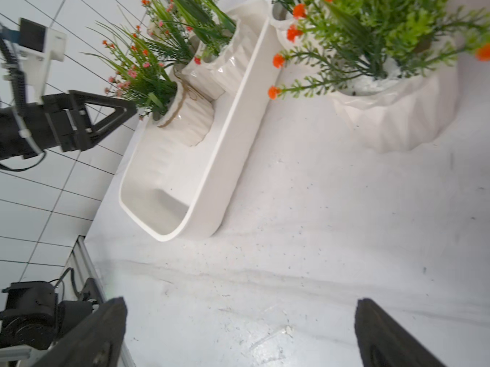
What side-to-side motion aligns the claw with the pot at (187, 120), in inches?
Left by 3.6 in.
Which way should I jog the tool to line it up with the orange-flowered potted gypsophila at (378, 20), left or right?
Right.
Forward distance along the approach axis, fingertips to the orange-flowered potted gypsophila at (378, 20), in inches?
3.8 in.
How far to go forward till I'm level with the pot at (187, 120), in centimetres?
34.8 cm.
